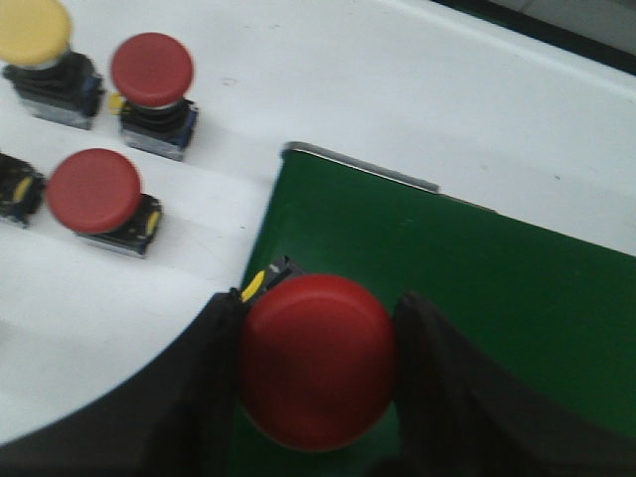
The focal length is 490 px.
1. Measure pixel (190, 295) to pixel (62, 122), straight line.
[A] 127 mm [B] 82 mm
[A] 127 mm
2. Is pixel (239, 262) nearer to the point the photo was taken from than pixel (511, 118)?
[A] No [B] Yes
[B] Yes
3. Which is at less depth: pixel (366, 127) or pixel (528, 378)?
[A] pixel (528, 378) [B] pixel (366, 127)
[A] pixel (528, 378)
4. Which is the far one, pixel (62, 122) or pixel (351, 209)?
[A] pixel (351, 209) [B] pixel (62, 122)
[B] pixel (62, 122)
5. How far does the camera sit from pixel (190, 295)?
[A] 278 mm [B] 149 mm
[A] 278 mm
